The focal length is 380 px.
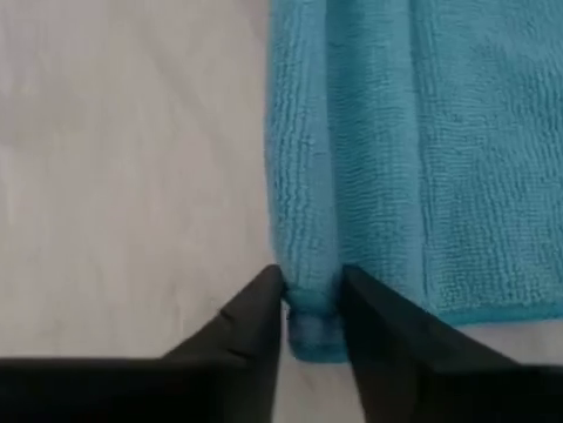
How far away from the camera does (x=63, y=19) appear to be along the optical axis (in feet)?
0.561

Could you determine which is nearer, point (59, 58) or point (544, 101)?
point (544, 101)

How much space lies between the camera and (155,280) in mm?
140

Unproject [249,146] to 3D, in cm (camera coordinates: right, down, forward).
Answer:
(-1.2, -2.5, 14.4)

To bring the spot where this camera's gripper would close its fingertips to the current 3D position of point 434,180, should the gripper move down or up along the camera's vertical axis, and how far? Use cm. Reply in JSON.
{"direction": "up", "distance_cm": 2.9}

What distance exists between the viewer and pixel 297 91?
10.4cm

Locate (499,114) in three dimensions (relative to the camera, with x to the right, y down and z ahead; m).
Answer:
(0.069, -0.031, 0.120)

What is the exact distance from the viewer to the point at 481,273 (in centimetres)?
11.1

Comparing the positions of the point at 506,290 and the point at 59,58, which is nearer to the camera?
the point at 506,290

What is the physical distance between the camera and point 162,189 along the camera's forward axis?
14.7 centimetres

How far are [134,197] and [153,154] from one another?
0.061 feet

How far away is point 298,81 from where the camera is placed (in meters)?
0.104

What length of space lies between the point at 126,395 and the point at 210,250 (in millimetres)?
105

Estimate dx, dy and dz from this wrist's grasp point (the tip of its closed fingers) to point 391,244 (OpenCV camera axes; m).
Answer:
(0.022, -0.009, 0.000)

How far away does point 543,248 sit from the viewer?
0.363ft

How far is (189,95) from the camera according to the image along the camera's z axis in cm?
15.3

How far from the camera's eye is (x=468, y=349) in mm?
62

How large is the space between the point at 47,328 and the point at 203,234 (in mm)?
71

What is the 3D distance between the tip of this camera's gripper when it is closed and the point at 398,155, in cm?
4.4

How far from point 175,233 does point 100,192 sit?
0.038 metres

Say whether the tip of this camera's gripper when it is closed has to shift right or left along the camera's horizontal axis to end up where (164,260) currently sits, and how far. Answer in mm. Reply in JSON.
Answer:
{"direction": "left", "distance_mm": 53}

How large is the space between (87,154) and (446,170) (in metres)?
0.137

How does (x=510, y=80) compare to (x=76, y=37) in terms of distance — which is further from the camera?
(x=76, y=37)

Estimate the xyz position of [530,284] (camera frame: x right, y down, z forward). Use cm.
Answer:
(7.1, 2.1, 10.9)

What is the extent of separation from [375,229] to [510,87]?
6.5 cm
